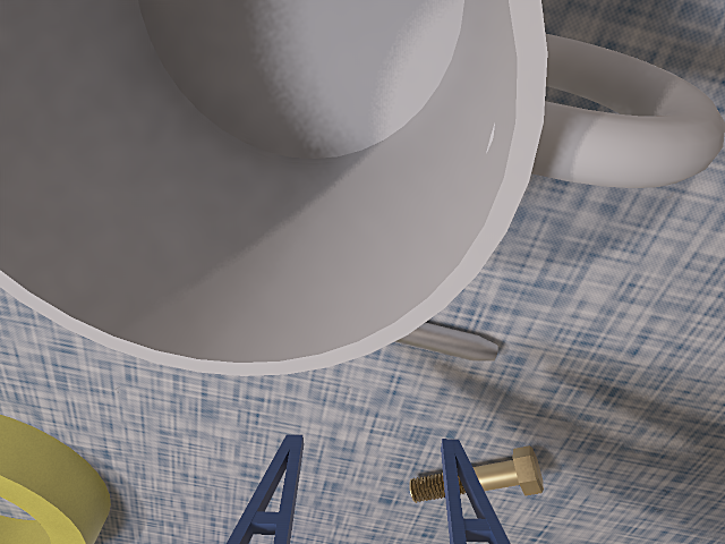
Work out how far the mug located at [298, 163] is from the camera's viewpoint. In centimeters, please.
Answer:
Around 14.5 centimeters
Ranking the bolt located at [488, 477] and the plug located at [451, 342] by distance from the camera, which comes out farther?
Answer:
The bolt
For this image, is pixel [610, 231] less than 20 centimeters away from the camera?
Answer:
Yes
